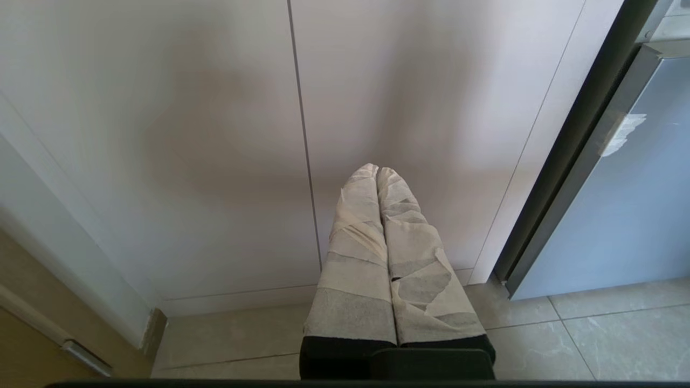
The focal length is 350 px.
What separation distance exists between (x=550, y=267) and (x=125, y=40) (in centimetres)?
107.0

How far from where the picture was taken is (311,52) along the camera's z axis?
0.552 m

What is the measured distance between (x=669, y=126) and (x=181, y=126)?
87.5cm

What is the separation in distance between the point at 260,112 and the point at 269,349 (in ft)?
2.322

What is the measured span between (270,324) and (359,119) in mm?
707

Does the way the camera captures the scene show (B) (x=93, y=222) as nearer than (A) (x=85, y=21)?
No

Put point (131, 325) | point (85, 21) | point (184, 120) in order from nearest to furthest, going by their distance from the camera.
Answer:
point (85, 21)
point (184, 120)
point (131, 325)

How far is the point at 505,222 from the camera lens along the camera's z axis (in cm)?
93.0

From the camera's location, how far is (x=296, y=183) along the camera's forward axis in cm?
74.3

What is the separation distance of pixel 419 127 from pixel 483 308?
68.5 centimetres

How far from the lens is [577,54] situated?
611 millimetres

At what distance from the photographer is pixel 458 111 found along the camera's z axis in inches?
26.16

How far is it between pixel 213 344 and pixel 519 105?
987 millimetres

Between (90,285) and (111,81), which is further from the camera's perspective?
(90,285)

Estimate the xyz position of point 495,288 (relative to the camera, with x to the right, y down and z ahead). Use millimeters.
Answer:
(495, 299, 1127)

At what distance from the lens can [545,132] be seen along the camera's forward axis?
72.7cm

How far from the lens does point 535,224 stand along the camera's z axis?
907 millimetres

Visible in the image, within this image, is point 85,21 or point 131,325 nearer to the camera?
point 85,21

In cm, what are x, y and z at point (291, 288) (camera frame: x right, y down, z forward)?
(-14.5, 27.2, 102.8)

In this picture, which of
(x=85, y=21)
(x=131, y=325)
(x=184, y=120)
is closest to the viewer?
(x=85, y=21)

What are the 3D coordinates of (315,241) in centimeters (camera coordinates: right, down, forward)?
(-6.5, 11.6, 88.8)

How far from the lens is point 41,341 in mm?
622

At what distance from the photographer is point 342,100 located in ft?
2.028
